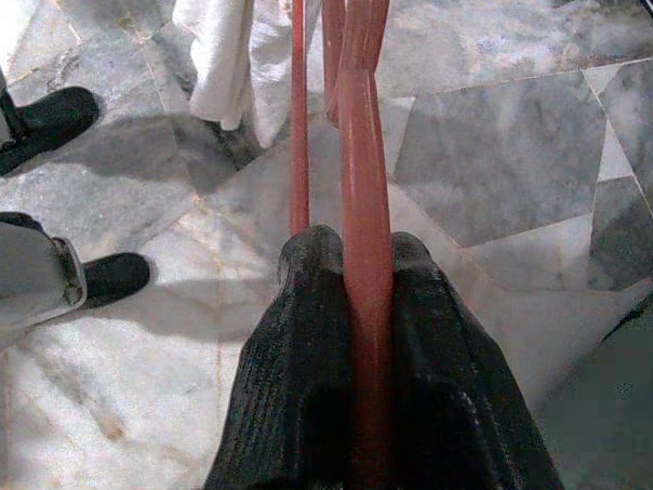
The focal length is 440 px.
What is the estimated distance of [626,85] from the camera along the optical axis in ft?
3.096

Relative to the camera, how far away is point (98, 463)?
629mm

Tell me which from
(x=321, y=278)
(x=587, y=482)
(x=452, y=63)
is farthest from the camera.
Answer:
(x=452, y=63)

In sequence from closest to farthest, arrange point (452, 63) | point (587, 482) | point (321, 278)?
point (321, 278), point (587, 482), point (452, 63)

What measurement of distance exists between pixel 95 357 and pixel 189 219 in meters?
0.242

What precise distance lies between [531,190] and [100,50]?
2.618ft

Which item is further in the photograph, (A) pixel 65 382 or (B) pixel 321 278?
(A) pixel 65 382

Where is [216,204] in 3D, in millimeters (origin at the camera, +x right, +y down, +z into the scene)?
(-174, -63, 689)

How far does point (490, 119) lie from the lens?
2.792 feet

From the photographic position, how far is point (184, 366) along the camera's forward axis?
0.664m

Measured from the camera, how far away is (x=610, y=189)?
0.911m

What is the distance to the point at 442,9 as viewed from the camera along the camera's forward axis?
0.844 m

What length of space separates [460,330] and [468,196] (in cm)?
80.7

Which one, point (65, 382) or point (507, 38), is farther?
point (507, 38)

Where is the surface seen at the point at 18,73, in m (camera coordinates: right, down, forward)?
(-0.450, -0.252, 0.632)

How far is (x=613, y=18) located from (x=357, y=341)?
1189mm

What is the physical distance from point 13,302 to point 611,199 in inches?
40.13

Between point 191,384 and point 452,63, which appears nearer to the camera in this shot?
point 191,384

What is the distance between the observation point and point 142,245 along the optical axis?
2.159 ft

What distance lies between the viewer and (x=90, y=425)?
24.76 inches

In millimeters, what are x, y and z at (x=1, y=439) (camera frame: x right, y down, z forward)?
(-448, 268, 602)

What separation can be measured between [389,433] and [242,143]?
68.7 centimetres

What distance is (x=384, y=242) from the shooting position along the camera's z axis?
74mm
